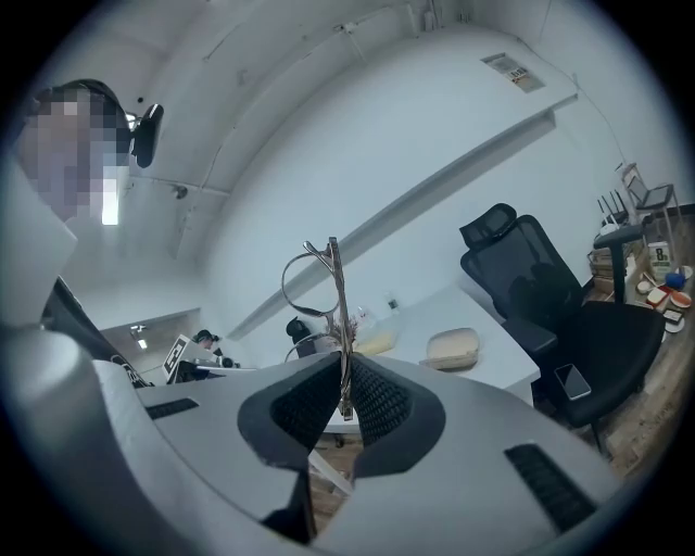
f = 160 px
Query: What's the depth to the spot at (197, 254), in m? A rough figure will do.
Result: 2.3 meters
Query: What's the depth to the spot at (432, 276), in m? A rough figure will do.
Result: 1.2 meters
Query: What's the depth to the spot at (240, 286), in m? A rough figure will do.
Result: 1.8 meters
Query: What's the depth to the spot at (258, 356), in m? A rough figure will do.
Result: 2.1 meters
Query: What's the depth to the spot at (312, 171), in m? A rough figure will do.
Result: 1.3 meters
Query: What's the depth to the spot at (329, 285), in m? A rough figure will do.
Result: 1.5 meters
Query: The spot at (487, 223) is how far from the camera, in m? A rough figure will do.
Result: 0.7 meters
